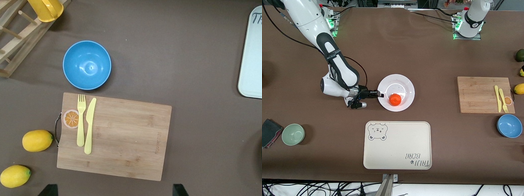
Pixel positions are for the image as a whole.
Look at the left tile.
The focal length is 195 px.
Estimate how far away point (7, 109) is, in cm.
60.4
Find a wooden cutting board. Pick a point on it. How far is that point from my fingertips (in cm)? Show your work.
Where the fingertips would meet: pixel (115, 188), depth ≈ 16.4 cm
Wooden cutting board: pixel (126, 137), depth ≈ 59.0 cm
Ahead = object depth - fingertip depth = 59.0 - 16.4 = 42.6 cm
Right of the fingertips ≈ 0.6 cm
Down from the fingertips ≈ 0.6 cm
Distance = sqrt(ahead^2 + right^2 + down^2) = sqrt(42.6^2 + 0.6^2 + 0.6^2) = 42.6 cm
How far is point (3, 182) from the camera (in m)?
0.570
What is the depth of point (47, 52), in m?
0.586
